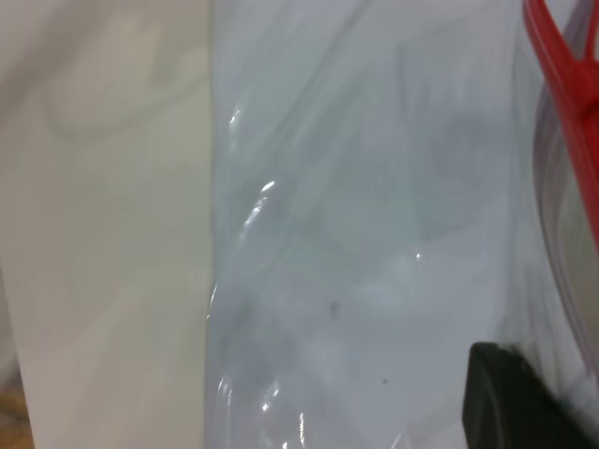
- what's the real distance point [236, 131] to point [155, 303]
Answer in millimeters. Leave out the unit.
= 100
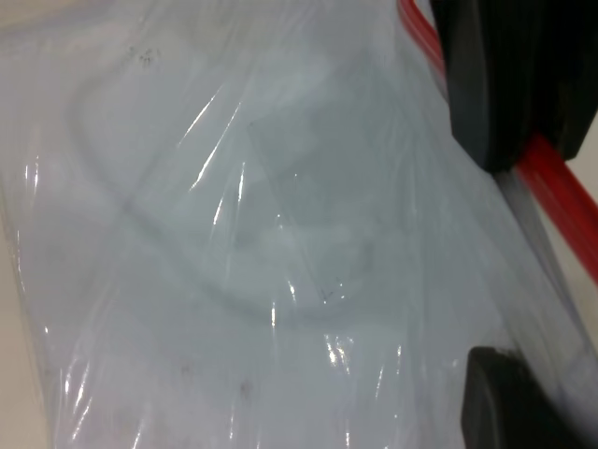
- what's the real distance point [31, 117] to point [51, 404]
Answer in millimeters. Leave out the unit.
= 139
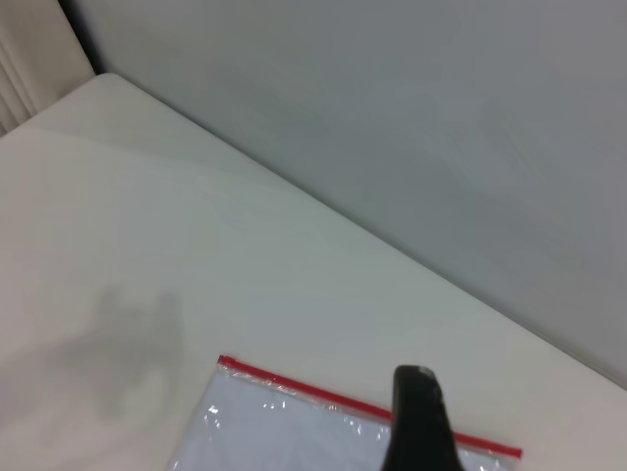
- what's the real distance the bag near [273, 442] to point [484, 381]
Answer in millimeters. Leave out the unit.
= 222
